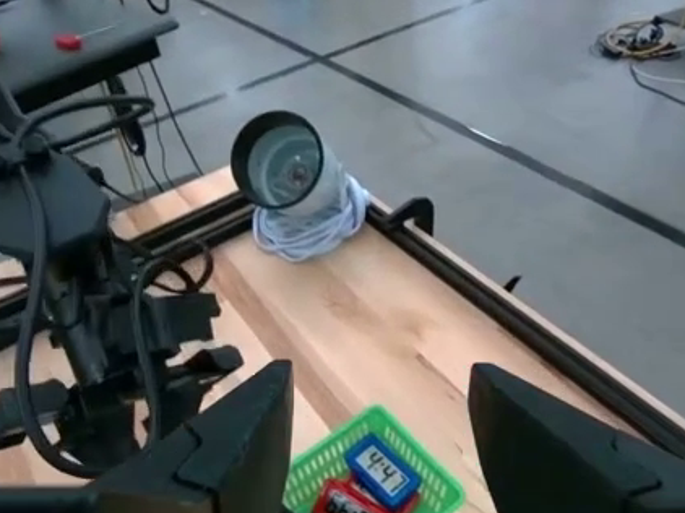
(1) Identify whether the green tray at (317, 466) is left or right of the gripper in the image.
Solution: left
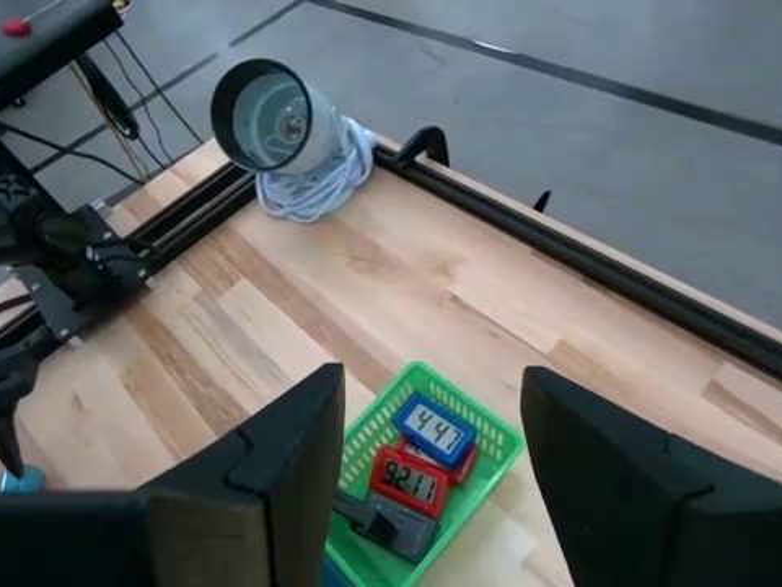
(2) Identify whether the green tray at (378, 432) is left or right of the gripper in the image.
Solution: left
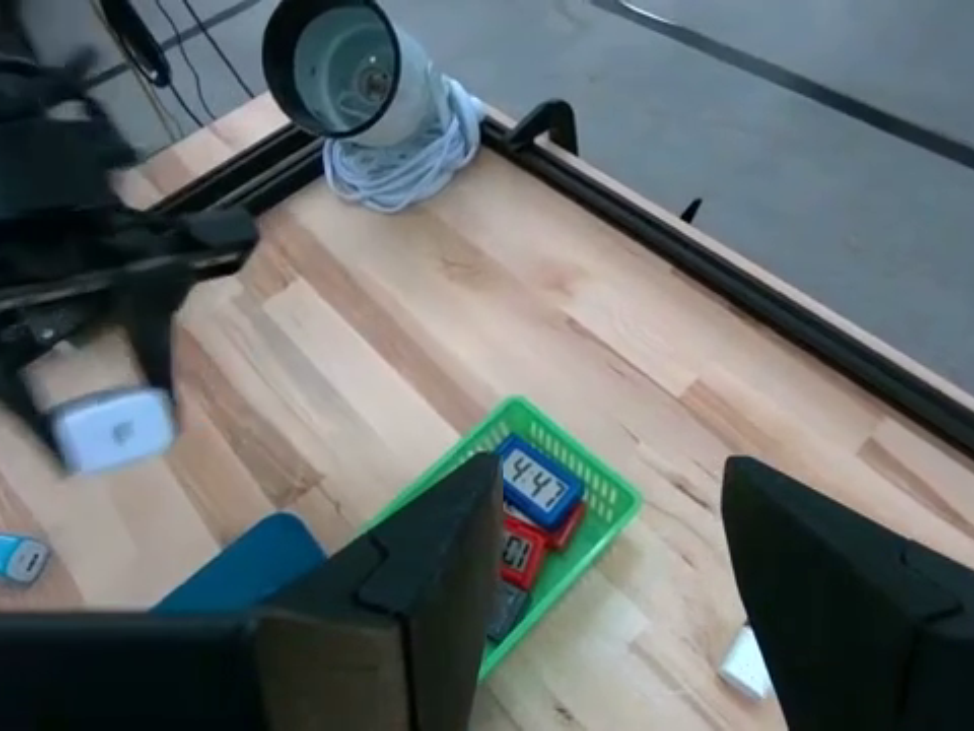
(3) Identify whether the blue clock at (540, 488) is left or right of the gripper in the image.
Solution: left
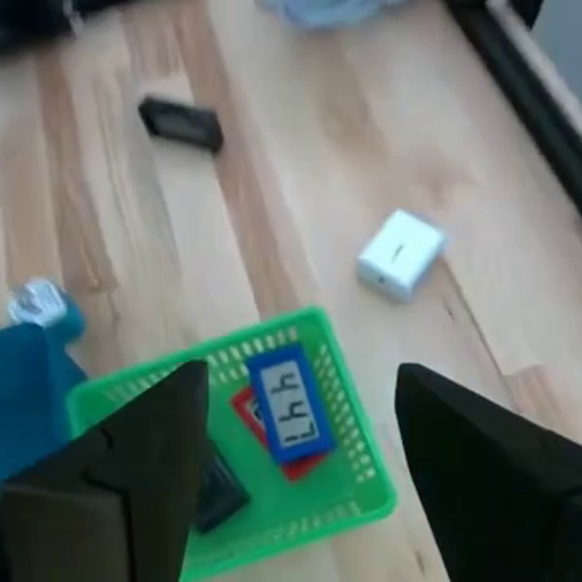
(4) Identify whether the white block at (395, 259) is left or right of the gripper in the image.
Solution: right
